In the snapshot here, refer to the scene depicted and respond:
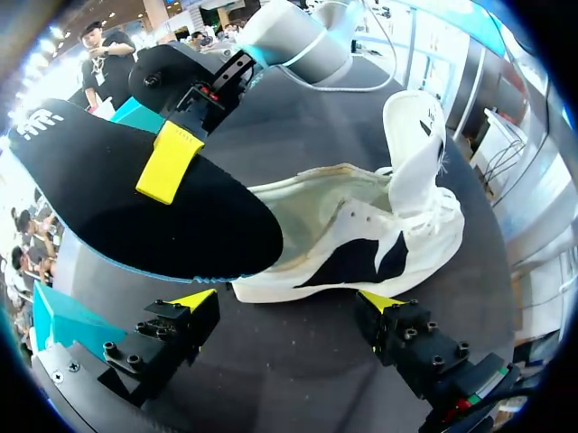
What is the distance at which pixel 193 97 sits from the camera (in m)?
0.105

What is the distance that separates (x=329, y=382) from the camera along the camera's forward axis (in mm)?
142

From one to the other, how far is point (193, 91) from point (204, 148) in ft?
0.871

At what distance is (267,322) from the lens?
0.602 ft

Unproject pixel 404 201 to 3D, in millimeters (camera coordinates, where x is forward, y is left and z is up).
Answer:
(97, -69, 11)

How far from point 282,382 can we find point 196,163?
215mm

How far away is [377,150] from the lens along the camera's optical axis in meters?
0.282

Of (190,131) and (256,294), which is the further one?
(256,294)

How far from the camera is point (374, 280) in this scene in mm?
149

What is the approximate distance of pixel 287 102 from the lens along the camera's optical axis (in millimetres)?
390

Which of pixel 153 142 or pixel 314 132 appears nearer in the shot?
pixel 153 142

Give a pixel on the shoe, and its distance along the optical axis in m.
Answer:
(361, 238), 0.121 m

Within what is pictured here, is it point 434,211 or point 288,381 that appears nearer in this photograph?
point 434,211

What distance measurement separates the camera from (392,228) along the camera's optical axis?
0.125 meters

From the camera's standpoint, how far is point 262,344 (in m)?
0.172

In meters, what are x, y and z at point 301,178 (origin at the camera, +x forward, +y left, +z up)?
(0.142, -0.010, 0.032)

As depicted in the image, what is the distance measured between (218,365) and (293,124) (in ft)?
1.337

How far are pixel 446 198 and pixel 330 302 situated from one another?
156 mm
